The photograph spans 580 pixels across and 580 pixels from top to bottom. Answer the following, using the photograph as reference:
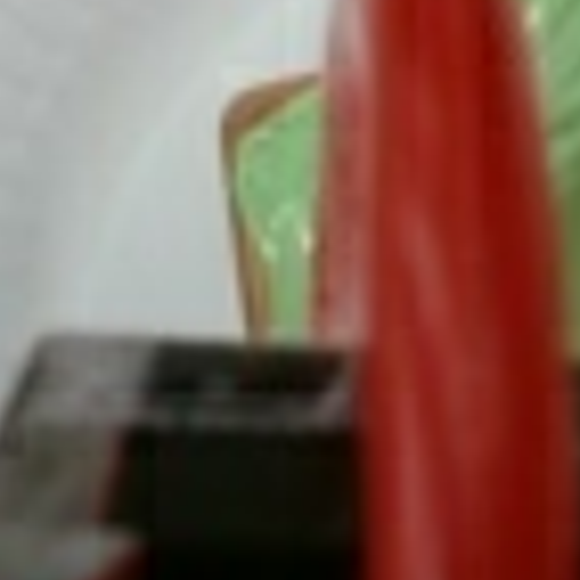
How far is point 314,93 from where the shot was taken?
124 millimetres

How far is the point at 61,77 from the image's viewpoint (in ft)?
0.529

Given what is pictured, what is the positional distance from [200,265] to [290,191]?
0.037 m

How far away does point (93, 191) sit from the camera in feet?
0.550

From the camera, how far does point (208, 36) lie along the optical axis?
15.3cm

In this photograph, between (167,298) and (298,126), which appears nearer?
(298,126)

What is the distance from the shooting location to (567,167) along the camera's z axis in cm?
10.9

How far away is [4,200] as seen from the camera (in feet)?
0.561

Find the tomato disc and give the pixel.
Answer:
(428, 249)

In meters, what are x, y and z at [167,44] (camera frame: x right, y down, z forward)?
(-0.015, -0.031, 0.155)

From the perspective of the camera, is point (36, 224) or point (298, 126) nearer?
point (298, 126)

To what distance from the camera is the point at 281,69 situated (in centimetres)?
14.9

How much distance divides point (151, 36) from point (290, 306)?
0.046 m

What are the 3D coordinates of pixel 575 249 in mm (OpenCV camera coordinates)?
(26, -4, 110)

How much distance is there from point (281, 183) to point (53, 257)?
0.056m

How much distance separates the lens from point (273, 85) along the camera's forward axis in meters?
0.131
